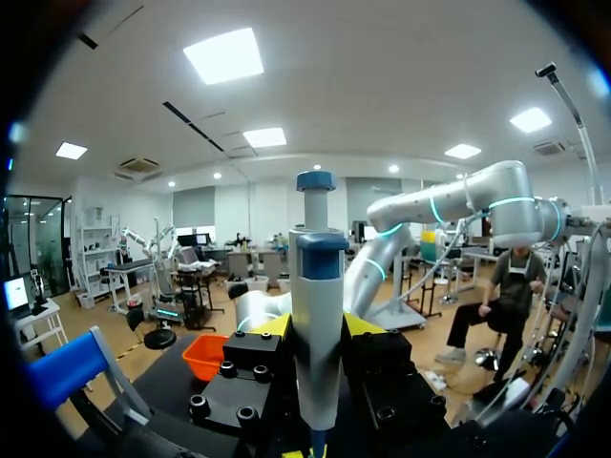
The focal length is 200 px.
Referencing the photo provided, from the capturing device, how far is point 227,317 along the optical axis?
2.479 meters

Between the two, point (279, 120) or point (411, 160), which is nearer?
point (279, 120)

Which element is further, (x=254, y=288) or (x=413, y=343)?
(x=254, y=288)

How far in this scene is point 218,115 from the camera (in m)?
1.983

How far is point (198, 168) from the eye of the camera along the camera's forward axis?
11.318ft

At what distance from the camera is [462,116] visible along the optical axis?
1.824 meters

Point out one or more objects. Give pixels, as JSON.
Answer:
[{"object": "pipette", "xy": [317, 334]}]

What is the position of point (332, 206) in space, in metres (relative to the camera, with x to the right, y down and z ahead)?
(0.461, -0.854, 5.338)

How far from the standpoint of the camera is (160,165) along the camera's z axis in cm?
302.3

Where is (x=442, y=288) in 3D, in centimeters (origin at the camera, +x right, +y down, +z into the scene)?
(237.2, 93.3, 317.5)

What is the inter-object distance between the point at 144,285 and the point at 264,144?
13.819ft

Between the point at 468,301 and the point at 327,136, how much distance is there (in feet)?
11.417

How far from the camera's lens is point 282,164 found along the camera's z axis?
4057 millimetres

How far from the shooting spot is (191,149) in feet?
9.050

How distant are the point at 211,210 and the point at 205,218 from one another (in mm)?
303

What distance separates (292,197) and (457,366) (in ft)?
16.007

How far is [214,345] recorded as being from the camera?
0.538 m

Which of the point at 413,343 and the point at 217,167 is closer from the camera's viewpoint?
the point at 413,343
